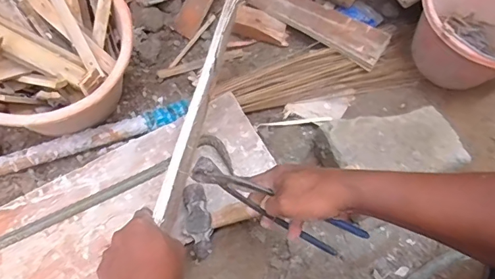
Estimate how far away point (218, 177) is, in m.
0.507
